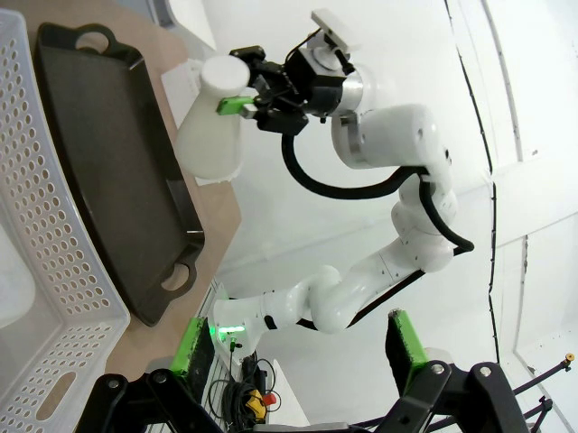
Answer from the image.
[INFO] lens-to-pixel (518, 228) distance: 133.0cm
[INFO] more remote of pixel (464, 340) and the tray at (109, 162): Pixel (464, 340)
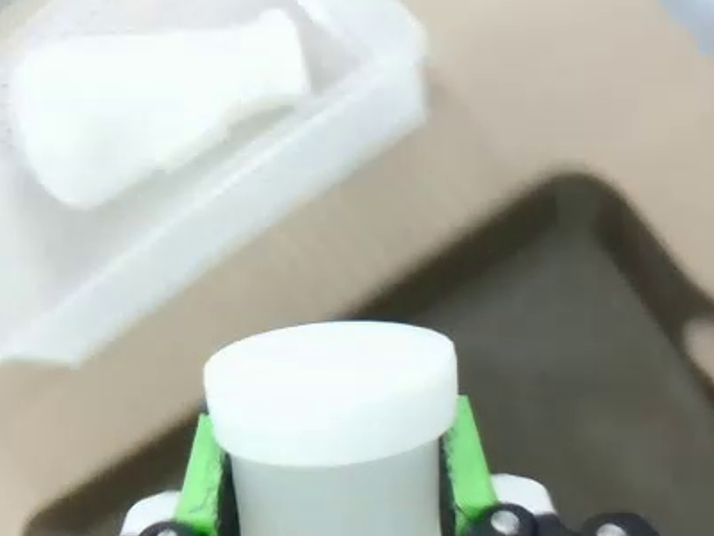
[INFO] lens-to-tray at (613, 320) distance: 31.5cm
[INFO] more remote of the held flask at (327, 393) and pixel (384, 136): Pixel (384, 136)
